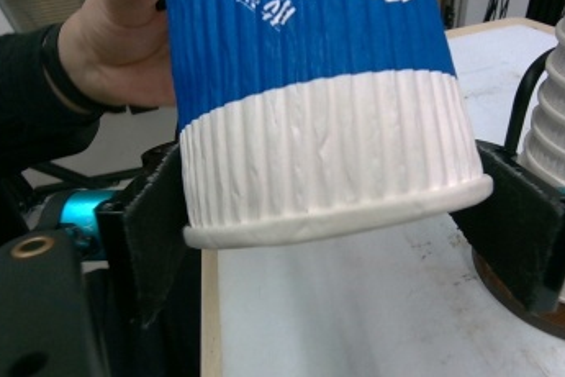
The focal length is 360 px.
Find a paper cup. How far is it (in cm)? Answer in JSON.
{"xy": [328, 151], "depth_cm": 6.6}
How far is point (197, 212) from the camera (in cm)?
8.0
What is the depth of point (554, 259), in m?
0.07
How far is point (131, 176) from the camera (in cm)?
150.7
